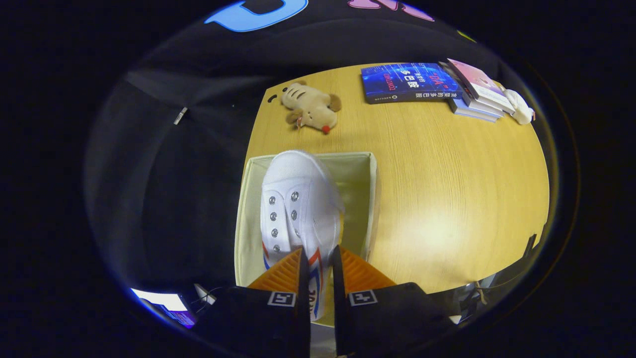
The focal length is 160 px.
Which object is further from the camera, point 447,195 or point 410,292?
point 447,195

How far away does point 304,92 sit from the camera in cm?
38.9

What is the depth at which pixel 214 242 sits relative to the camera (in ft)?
2.17

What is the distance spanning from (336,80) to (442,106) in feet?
1.17

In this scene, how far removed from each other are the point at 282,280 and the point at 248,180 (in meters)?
0.21

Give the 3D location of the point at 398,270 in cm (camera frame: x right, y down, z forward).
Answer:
(15.8, 20.3, 27.1)

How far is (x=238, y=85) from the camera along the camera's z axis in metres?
0.57

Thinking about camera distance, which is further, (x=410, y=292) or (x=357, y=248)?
(x=357, y=248)

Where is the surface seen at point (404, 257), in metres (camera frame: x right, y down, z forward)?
(0.167, 0.170, 0.273)

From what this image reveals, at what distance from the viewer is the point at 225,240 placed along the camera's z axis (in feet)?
2.35

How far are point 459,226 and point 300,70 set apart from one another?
0.82m

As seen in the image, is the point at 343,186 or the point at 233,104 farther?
the point at 233,104

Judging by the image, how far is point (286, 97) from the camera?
43.2 cm

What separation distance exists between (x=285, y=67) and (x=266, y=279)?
2.580 feet

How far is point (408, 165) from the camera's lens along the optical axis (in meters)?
0.32

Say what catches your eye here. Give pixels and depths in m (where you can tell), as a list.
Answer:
- lit screen (164, 303)
- plush animal toy (310, 107): 0.366 m
- small white toy (519, 107)
- white canvas shoe (298, 199)
- open cream storage box (371, 199)
- wooden table (447, 189): 0.270 m

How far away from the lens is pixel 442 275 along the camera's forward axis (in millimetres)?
222

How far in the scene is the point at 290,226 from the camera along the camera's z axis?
14.2cm
